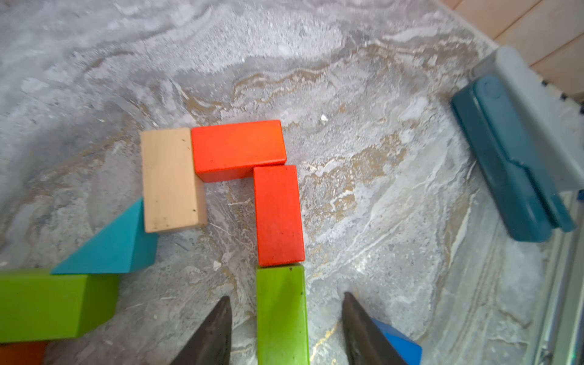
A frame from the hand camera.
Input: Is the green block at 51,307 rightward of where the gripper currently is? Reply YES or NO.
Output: NO
